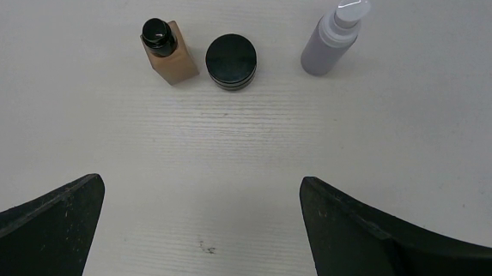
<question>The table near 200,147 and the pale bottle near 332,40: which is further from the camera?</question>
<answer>The table</answer>
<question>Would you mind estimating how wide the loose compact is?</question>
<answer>44 mm</answer>
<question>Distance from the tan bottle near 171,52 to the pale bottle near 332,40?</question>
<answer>119 mm</answer>
